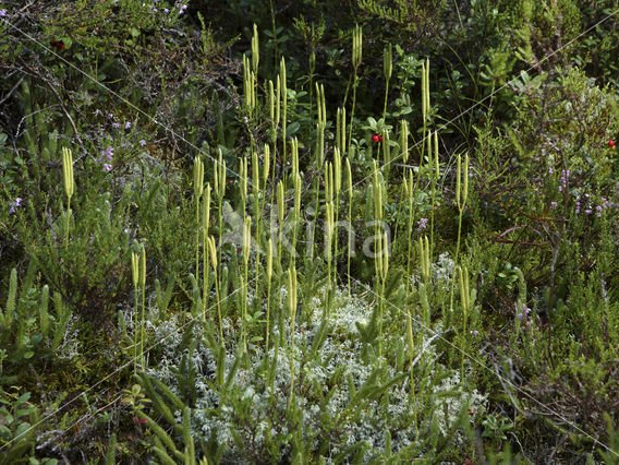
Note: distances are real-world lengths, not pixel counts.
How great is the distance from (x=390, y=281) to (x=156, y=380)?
1213 millimetres

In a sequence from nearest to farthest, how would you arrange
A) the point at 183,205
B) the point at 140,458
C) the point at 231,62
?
the point at 140,458
the point at 183,205
the point at 231,62

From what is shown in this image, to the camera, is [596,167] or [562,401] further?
[596,167]

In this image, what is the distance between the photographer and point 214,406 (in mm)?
2794

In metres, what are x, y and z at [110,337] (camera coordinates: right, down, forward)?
(-0.86, 0.45, 2.97)

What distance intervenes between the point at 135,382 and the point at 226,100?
206 cm

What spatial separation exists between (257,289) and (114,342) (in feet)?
2.16

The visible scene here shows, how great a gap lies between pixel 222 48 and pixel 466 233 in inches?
73.0

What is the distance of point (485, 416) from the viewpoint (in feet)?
9.34

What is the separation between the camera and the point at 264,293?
11.1 ft

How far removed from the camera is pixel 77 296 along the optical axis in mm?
2961

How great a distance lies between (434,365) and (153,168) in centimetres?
198

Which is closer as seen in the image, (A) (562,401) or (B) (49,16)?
(A) (562,401)

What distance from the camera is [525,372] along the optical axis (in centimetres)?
301

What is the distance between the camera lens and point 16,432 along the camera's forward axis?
99.5 inches

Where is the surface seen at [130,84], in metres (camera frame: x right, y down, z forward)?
(-1.10, -0.91, 4.24)

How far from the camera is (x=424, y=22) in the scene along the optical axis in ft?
13.9

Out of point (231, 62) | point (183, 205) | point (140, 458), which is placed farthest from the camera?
point (231, 62)

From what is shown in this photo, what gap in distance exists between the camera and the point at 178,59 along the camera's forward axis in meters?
4.32

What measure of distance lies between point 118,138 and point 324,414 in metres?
2.16

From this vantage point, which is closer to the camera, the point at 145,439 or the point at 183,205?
the point at 145,439

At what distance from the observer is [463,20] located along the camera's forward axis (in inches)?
177

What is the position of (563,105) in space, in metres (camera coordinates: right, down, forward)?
(1.45, -0.73, 3.96)
